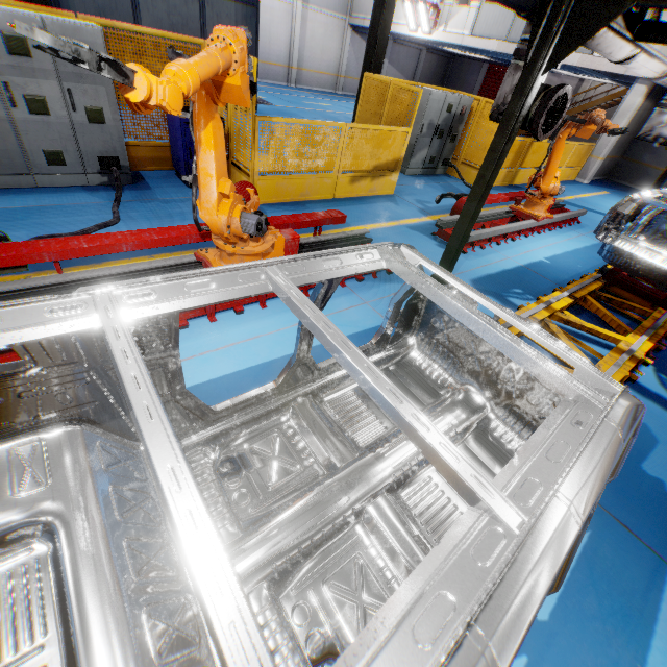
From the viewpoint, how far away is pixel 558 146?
7027 mm

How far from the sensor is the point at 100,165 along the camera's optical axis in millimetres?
5742

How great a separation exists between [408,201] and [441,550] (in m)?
8.76

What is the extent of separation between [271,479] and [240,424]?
0.45m

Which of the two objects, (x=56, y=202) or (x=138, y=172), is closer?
(x=56, y=202)

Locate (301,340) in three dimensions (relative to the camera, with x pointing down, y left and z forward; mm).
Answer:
(48, 223, 2340)

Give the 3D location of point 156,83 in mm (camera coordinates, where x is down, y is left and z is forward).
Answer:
(-1338, 947, 1787)

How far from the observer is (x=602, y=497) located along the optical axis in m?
3.03

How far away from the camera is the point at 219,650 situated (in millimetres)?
562

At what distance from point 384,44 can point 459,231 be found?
7.69 metres

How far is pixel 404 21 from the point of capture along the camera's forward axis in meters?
19.3

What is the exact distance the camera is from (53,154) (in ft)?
17.5

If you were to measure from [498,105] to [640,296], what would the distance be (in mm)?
4305

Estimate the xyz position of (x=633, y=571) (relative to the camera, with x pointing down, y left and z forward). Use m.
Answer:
(1.84, -2.32, 2.58)

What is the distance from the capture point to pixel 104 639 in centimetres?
108

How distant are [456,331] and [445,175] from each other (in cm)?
1039

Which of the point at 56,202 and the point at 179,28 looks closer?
the point at 56,202

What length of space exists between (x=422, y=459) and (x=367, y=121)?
9.02 meters

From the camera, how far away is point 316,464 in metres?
2.42

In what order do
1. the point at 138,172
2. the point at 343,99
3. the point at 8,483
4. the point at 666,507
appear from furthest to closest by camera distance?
the point at 343,99 > the point at 138,172 > the point at 666,507 > the point at 8,483

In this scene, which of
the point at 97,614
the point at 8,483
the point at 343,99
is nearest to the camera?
the point at 97,614

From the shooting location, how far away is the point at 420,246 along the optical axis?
21.3ft

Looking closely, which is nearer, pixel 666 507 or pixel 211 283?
pixel 211 283
